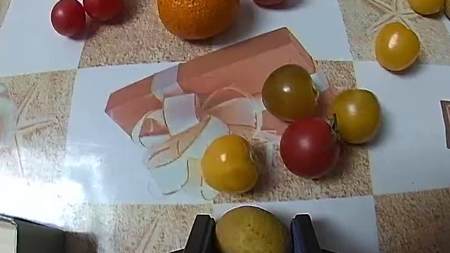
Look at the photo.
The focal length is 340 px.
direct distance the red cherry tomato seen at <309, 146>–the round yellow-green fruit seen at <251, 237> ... 4 cm
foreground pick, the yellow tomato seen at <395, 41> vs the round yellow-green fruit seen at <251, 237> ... The round yellow-green fruit
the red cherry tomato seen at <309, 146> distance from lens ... 12 cm
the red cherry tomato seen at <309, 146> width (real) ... 2 cm
